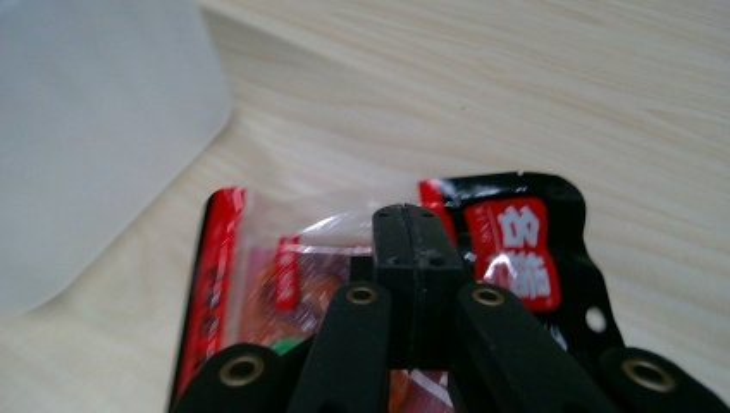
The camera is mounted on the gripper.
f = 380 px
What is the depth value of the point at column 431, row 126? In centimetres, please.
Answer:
About 18.1 cm.
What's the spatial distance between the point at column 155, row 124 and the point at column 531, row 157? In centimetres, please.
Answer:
About 15.8 cm.
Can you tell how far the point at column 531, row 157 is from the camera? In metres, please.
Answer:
About 0.169 m.
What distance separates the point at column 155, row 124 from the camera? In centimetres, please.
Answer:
About 14.3 cm.
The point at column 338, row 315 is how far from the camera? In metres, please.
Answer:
About 0.064 m.
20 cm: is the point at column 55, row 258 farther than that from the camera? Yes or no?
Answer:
No.
